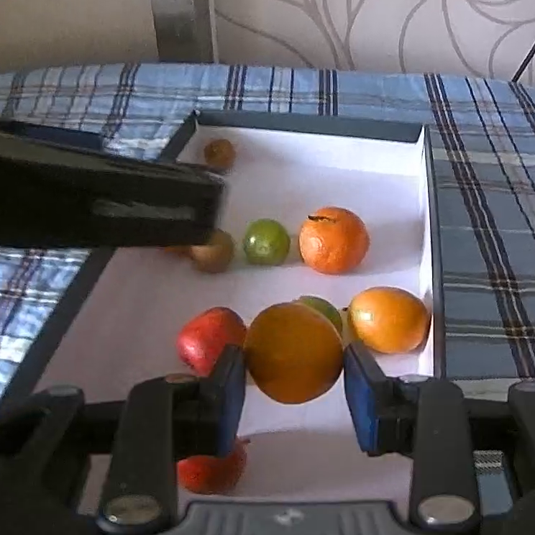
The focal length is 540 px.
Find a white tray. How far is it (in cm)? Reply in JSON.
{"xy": [368, 167], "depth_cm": 37.6}
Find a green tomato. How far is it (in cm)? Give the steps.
Pixel: (264, 242)
Edges: (243, 242), (289, 242)
Apparent span = 289 - 243 = 46 px
Actual span ≈ 2.5 cm
Distance = focal length · actual span / apparent span = 540 · 2.5 / 46 = 29.3 cm
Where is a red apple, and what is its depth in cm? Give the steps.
Pixel: (212, 330)
Edges: (183, 361), (236, 313)
Apparent span = √((236 - 183)² + (361 - 313)²) = 72 px
Actual span ≈ 3.2 cm
Distance = focal length · actual span / apparent span = 540 · 3.2 / 72 = 24.0 cm
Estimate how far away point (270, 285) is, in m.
0.292
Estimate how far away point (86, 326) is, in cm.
24.4
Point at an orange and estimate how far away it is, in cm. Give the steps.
Pixel: (332, 236)
Edges: (298, 240), (369, 240)
Apparent span = 369 - 298 = 71 px
Actual span ≈ 3.8 cm
Distance = focal length · actual span / apparent span = 540 · 3.8 / 71 = 28.9 cm
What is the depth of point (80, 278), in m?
0.247
